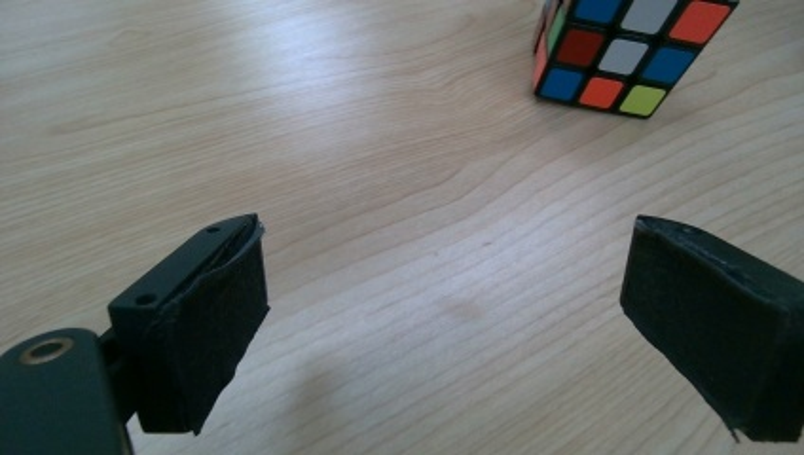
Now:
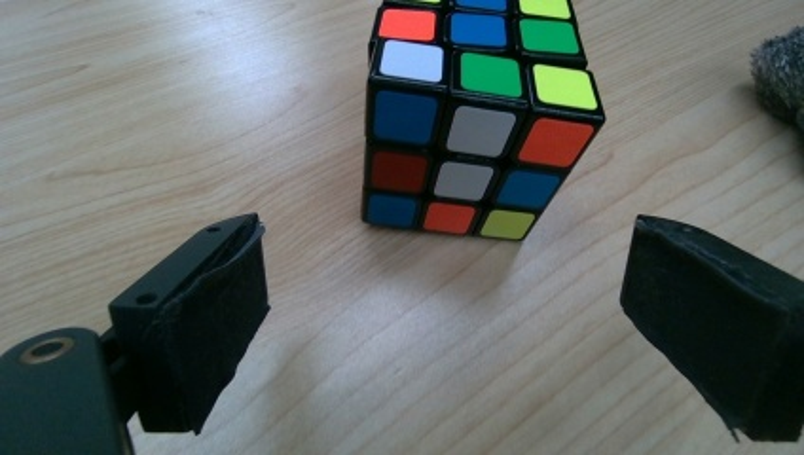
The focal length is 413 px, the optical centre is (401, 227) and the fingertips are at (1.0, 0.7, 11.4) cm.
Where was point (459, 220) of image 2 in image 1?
[607, 95]
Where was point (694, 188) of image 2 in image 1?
[783, 98]
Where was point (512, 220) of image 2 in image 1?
[647, 96]
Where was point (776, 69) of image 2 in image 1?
out of view
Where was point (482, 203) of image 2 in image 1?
[630, 78]
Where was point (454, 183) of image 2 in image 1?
[615, 58]
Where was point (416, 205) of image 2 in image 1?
[580, 79]
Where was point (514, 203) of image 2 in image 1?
[653, 79]
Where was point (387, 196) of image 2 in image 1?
[563, 70]
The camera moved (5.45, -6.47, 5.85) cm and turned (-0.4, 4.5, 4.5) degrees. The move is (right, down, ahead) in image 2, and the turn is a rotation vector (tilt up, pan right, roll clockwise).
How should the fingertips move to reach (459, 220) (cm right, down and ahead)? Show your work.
In image 1: (607, 95)
Lens distortion: small
Corrected for the turn = (607, 95) rotated by (0.4, -4.5, -4.5) degrees = (558, 82)
Shift in y = 82 − 220 = -138 px
Pixels from centre = 82 − 227 = -145 px
Depth = (focal length × move down − pixels from centre × move ahead) / shift = (413 × (-6.47) − (-145) × 5.85) / (-138) = (-2672.11 − (-848.25)) / (-138) = -1823.86 / (-138) = 13.2 cm
Right of the camera = (x − centre x) × depth / focal length = (459 − 401) × 13.2 / 413 = 1.9 cm
Down from the camera = (y − centre y) × depth / focal length = (220 − 227) × 13.2 / 413 = -0.2 cm
Offset = (right, down, depth) − fingertips = (1.9, -0.2, 13.2) − (1.0, 0.7, 11.4) = (0.9, -0.9, 1.8) cm
If I closed now, would that point be between the fingertips? no
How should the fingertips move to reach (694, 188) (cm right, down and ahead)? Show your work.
In image 1: (783, 98)
Lens distortion: small
Corrected for the turn = (783, 98) rotated by (0.4, -4.5, -4.5) degrees = (717, 77)
Shift in y = 77 − 188 = -111 px
Pixels from centre = 77 − 227 = -150 px
Depth = (focal length × move down − pixels from centre × move ahead) / shift = (413 × (-6.47) − (-150) × 5.85) / (-111) = (-2672.11 − (-877.5)) / (-111) = -1794.61 / (-111) = 16.2 cm
Right of the camera ≈ 11.7 cm
Down from the camera ≈ -1.5 cm
Offset = (right, down, depth) − fingertips = (11.7, -1.5, 16.2) − (1.0, 0.7, 11.4) = (10.7, -2.2, 4.8) cm
If I closed now, would that point be between the fingertips? no
